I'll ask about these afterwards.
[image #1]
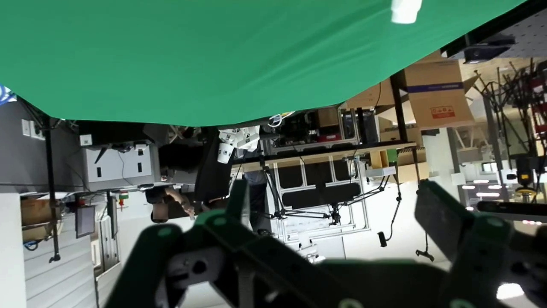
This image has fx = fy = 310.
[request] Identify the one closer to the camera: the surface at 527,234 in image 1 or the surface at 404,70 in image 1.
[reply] the surface at 527,234 in image 1
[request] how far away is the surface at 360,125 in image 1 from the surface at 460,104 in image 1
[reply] 116 centimetres
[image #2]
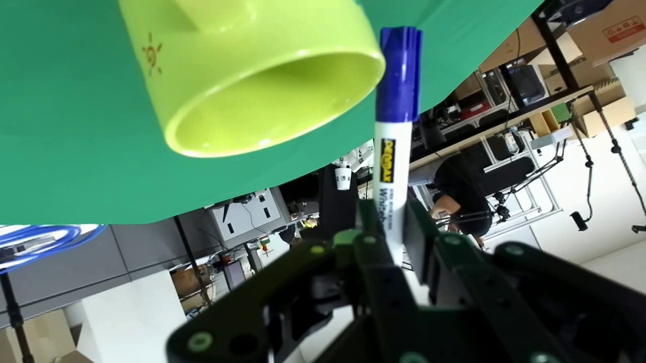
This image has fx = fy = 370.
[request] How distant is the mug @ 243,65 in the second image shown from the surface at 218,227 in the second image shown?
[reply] 295 centimetres
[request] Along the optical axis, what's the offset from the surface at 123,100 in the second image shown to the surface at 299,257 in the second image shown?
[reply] -15 centimetres
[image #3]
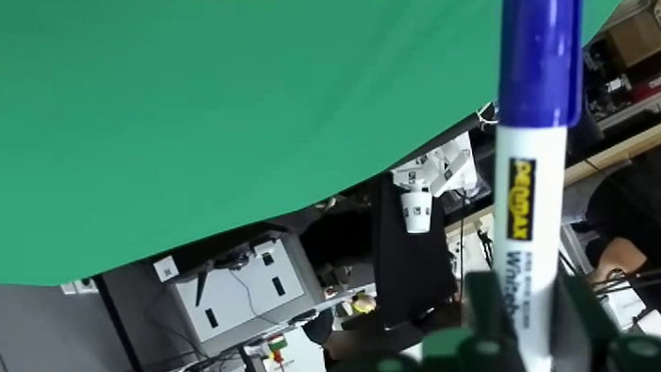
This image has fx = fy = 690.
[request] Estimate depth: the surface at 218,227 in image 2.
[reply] 291 centimetres
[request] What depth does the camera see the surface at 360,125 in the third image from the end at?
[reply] 367 centimetres
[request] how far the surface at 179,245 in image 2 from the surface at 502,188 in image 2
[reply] 275 centimetres
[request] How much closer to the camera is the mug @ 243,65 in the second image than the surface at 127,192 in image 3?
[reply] 51 centimetres
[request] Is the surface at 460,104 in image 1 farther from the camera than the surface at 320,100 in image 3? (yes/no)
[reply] yes
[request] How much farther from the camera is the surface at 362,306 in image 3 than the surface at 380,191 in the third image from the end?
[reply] 56 centimetres
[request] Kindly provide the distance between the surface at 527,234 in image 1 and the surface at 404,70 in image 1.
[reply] 284 centimetres
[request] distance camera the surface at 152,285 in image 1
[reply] 8 centimetres
